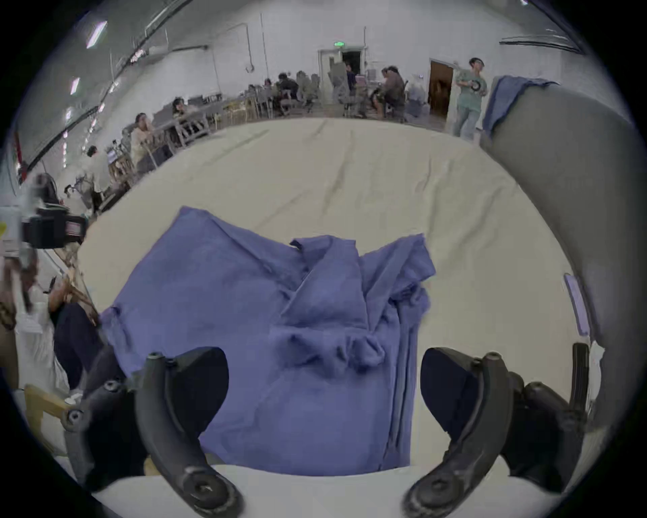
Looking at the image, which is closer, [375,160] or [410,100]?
[375,160]

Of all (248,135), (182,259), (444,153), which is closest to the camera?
(182,259)

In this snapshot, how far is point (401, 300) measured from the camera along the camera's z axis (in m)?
0.226

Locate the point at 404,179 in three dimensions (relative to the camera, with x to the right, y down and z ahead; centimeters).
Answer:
(20.8, -20.3, 43.4)

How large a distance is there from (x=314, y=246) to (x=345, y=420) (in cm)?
22.2

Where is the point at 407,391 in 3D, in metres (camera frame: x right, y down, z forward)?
(0.092, 0.143, 0.163)

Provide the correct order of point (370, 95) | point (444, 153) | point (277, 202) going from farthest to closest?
point (370, 95)
point (444, 153)
point (277, 202)

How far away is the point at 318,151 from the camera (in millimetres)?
571

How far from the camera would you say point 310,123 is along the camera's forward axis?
35.73 inches

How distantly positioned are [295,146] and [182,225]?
0.485 metres

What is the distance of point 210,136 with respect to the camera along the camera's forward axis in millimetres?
1060

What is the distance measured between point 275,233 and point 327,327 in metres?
0.196

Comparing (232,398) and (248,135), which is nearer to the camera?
(232,398)

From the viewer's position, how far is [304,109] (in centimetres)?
382.6

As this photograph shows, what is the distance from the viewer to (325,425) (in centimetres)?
14.6

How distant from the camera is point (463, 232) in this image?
30.9 cm

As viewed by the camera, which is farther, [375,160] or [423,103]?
[423,103]

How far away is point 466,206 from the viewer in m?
0.362

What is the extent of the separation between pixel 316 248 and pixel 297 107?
500.6 cm

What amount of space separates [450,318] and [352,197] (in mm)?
291

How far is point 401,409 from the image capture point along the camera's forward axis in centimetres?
15.1

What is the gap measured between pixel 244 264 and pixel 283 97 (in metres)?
4.977

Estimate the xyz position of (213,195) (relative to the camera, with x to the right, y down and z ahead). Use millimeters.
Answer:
(-300, -174, 448)
